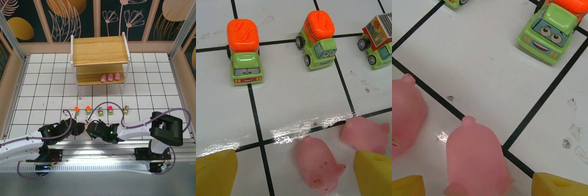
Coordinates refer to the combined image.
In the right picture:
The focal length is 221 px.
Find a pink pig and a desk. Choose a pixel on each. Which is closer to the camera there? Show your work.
Pink pig: at (477, 169), depth ≈ 10.2 cm
Desk: at (478, 52), depth ≈ 14.9 cm
Compare the depths: 10.2 < 14.9
Closer: pink pig
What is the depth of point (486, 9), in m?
0.159
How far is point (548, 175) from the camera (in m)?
0.085
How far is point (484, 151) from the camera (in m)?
0.105
